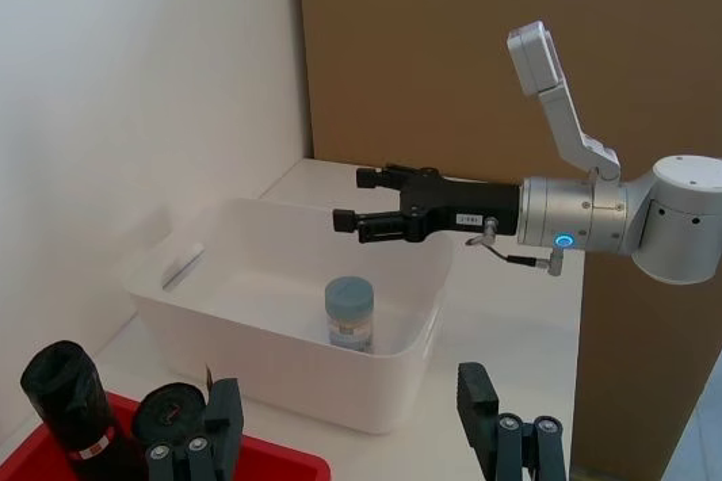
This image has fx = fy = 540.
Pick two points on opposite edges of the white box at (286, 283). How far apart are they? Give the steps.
True span ≈ 21.9 cm
Edges: (261, 400), (303, 207)
Span in the image = √((303 − 261)² + (400 − 207)²) = 198 px
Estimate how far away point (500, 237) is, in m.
0.733
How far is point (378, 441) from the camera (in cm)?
47.8
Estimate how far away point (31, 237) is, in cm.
50.5
